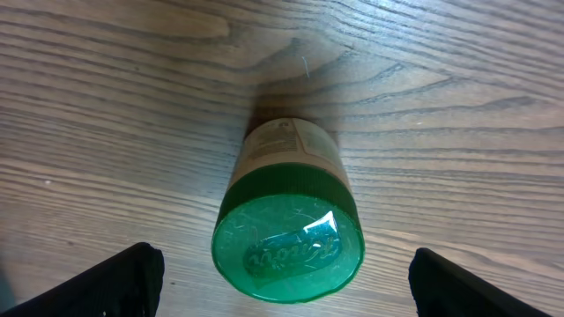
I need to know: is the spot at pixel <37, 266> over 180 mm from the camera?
Yes.
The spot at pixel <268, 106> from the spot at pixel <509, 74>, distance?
In the real scene, the spot at pixel <268, 106> and the spot at pixel <509, 74> are separated by 142 mm, point to point.
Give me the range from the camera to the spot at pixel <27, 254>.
The estimated depth of the spot at pixel <27, 254> from the camera is 246 mm.
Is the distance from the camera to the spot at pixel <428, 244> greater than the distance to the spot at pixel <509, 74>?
Yes.
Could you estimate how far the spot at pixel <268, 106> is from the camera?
The spot at pixel <268, 106> lies at roughly 177 mm from the camera.
